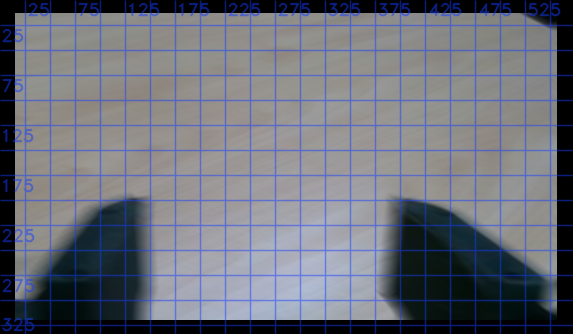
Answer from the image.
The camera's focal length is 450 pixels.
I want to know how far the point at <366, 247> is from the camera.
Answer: 34.0 centimeters.
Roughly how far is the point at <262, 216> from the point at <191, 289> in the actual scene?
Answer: 8.6 centimeters.
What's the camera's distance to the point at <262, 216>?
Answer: 33.9 centimeters.
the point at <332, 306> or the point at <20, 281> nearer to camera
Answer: The point at <20, 281>.
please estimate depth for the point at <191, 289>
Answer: 27.5 centimeters.
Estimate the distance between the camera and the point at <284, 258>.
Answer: 31.5 centimeters.
